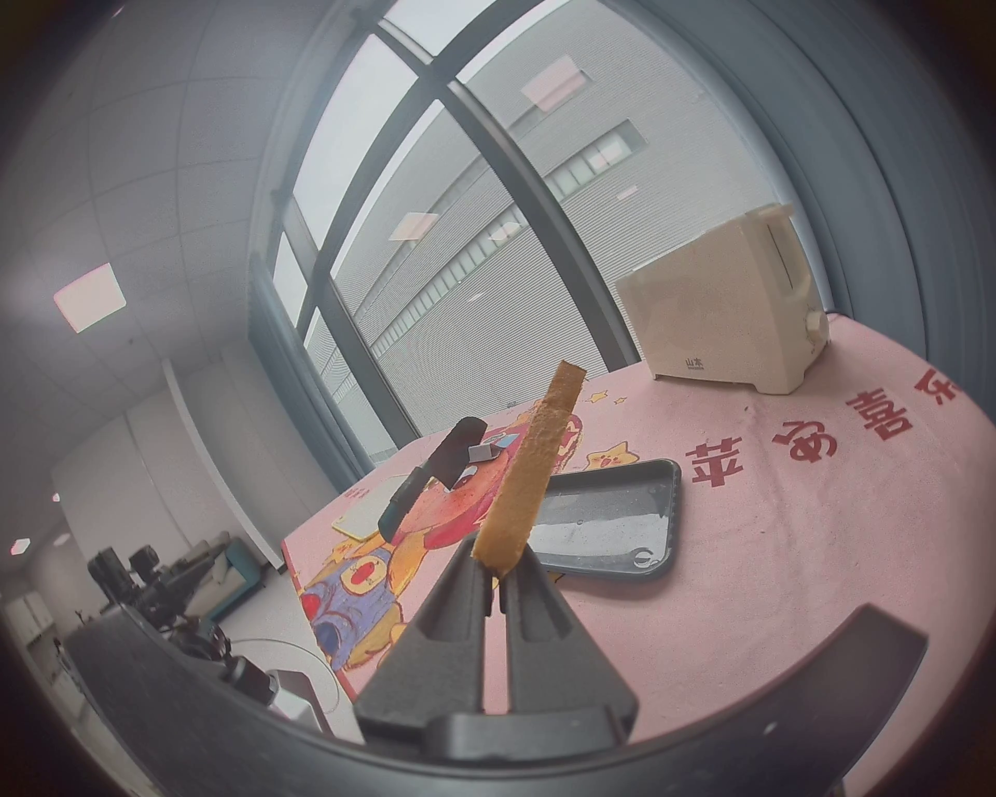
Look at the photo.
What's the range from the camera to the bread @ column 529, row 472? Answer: Approximately 7.3 cm.
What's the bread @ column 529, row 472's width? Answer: I'd estimate 1.1 cm.
